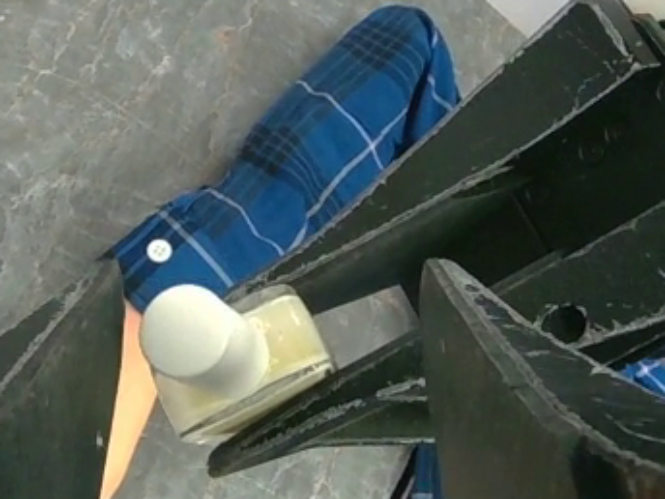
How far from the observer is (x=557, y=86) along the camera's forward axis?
6.94 inches

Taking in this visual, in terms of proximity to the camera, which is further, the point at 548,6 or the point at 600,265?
the point at 548,6

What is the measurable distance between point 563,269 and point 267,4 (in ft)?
1.625

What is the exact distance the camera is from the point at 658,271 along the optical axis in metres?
0.167

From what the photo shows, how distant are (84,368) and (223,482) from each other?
358mm

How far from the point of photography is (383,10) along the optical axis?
59.8 centimetres

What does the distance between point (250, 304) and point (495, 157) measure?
6.2cm

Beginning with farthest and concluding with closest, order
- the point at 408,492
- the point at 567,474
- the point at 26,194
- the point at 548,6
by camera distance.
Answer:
1. the point at 548,6
2. the point at 408,492
3. the point at 26,194
4. the point at 567,474

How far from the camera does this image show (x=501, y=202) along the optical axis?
0.205m

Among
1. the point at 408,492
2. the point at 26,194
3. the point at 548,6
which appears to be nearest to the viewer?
the point at 26,194

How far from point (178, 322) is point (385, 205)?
6.4 cm

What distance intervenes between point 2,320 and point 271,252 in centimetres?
14.8

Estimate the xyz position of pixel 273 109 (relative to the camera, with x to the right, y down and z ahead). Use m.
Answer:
(-0.039, -0.092, 0.543)

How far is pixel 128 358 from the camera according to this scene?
16.28 inches

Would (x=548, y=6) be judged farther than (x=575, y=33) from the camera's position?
Yes

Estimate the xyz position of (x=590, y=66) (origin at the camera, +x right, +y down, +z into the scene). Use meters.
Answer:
(0.053, -0.038, 0.173)

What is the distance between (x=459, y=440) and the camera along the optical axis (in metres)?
0.119

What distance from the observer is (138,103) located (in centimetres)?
52.7

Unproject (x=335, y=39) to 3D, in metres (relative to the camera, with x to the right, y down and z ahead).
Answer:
(0.002, -0.164, 0.642)

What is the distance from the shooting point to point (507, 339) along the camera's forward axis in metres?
0.106

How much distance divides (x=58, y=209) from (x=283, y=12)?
0.252 meters

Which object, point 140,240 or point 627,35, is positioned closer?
point 627,35

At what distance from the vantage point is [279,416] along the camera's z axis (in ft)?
0.592
